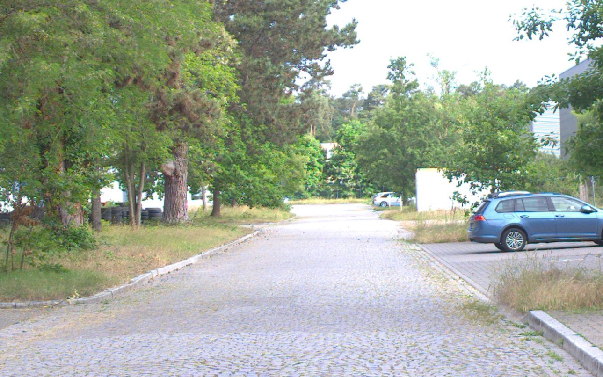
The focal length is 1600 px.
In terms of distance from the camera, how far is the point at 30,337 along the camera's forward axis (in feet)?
62.3

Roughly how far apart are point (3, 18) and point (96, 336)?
5.45 metres

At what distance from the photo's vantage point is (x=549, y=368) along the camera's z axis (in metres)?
14.3

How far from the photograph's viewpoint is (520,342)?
1672 centimetres

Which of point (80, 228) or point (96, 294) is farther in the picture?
point (80, 228)

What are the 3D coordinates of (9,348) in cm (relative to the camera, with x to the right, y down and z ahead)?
(-321, 174, 1768)

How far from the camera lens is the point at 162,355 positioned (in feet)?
50.6

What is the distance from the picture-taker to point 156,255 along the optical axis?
36.9 metres

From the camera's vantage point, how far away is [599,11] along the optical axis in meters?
20.5

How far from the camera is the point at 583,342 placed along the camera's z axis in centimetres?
1537

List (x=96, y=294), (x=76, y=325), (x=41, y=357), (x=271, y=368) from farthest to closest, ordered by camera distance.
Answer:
(x=96, y=294)
(x=76, y=325)
(x=41, y=357)
(x=271, y=368)

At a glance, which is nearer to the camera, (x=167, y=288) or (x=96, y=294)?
(x=96, y=294)

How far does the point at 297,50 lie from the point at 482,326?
39.3 metres

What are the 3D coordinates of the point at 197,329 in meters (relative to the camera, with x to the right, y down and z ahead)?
(-1.19, 1.61, 18.40)

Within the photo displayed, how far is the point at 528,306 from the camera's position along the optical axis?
816 inches

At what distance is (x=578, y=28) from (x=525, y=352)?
6.61 m

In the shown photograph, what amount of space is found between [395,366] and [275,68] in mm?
41677

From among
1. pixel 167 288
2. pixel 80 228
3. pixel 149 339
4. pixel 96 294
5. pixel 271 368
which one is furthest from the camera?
pixel 80 228

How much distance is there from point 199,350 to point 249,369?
1.98 metres

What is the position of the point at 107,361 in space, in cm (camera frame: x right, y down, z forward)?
(-181, 161, 1500)

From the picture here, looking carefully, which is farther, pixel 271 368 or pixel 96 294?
pixel 96 294

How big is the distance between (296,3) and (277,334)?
39.3 m

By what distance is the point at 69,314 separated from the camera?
2281cm
